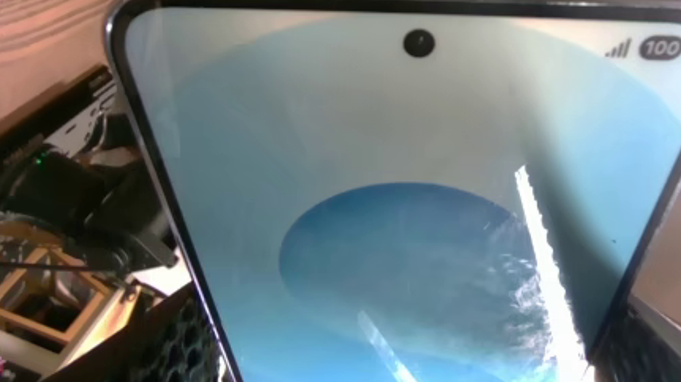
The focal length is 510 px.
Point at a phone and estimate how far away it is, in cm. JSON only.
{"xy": [424, 131], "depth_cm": 6.7}
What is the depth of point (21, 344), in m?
1.341
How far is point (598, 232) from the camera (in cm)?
7.6
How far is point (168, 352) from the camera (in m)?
0.074
